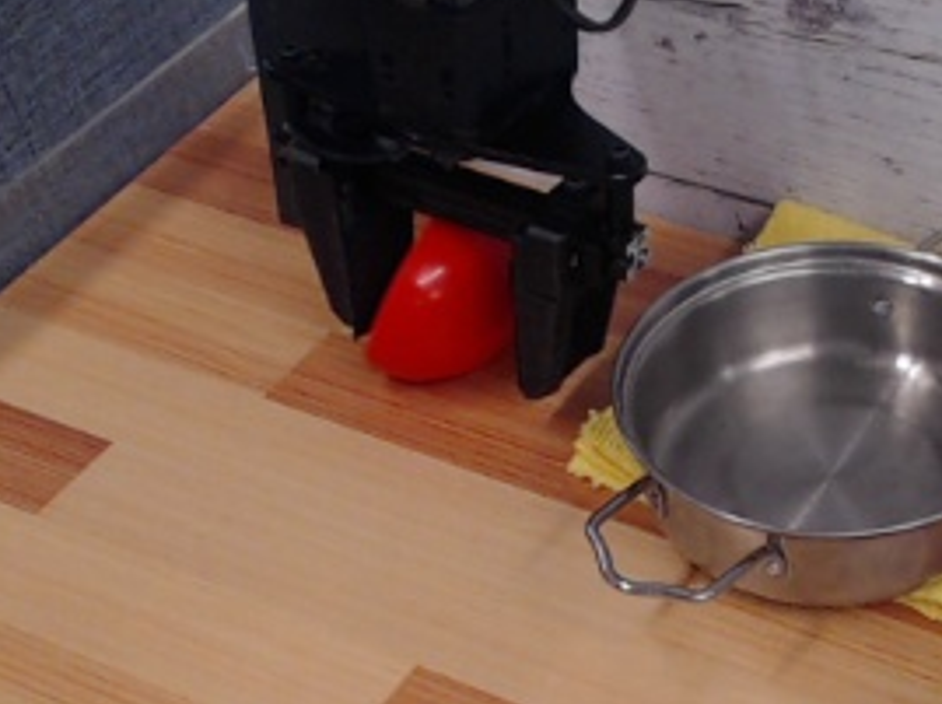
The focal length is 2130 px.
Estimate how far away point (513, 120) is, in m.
0.49
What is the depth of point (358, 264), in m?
0.54
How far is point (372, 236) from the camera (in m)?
0.54
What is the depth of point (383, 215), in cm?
53.6
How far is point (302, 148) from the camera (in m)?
0.51
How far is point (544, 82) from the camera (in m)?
0.50
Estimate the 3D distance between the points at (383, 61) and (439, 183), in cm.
3.5
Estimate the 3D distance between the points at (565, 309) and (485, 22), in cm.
6.8
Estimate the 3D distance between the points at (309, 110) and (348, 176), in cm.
1.8
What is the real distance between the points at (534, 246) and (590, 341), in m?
0.05
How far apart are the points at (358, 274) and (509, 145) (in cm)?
7.2
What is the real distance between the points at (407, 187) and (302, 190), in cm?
2.7
